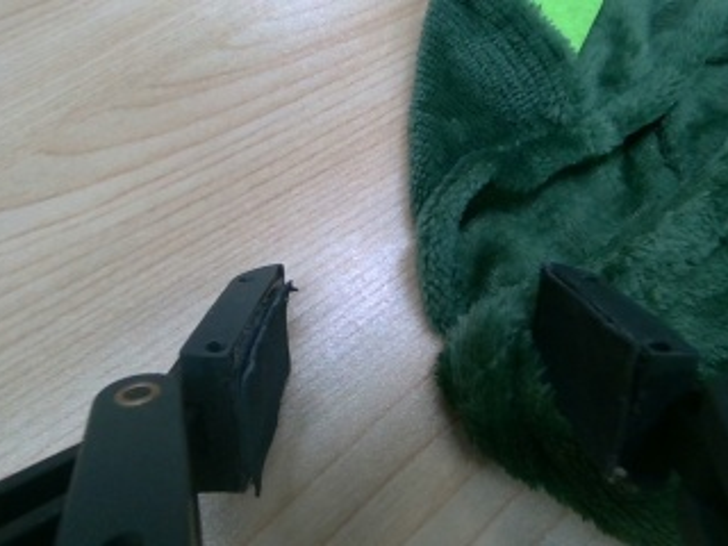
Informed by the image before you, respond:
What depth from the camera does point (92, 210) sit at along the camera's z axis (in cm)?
11.7

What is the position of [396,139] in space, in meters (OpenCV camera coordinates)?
(0.009, -0.035, 0.130)

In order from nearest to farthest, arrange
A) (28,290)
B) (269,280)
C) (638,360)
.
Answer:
1. (638,360)
2. (269,280)
3. (28,290)

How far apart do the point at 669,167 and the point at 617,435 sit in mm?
69

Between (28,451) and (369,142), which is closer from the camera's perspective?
(28,451)

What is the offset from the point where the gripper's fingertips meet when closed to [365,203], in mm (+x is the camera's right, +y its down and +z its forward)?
(-8, -25, 9)

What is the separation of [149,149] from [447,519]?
11.1cm

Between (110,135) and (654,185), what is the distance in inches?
5.09

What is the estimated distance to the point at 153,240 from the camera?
116 mm

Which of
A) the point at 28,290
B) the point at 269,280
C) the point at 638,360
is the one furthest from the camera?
the point at 28,290

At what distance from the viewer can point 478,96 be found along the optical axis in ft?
0.402

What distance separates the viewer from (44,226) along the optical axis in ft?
0.376

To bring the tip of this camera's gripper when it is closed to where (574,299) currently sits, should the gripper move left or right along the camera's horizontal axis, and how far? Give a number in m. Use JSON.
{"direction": "right", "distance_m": 0.026}

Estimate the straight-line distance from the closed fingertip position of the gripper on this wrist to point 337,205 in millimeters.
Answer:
30

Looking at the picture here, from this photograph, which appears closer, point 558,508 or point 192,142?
point 558,508

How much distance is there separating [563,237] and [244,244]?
0.071m

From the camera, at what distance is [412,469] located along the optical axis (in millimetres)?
103

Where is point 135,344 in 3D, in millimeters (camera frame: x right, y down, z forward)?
(-50, 16, 107)

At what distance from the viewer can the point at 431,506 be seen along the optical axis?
101 mm

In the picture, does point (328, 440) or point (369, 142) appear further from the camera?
point (369, 142)

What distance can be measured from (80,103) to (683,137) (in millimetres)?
148

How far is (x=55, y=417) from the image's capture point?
0.101 meters

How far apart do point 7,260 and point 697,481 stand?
0.136 meters

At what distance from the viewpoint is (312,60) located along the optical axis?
13.6 centimetres

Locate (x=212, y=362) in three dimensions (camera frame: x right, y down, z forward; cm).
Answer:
(-2.1, 1.2, 6.7)

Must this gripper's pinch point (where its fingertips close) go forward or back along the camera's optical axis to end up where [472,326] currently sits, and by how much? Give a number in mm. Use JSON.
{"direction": "back", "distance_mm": 24}

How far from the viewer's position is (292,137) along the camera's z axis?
0.127m
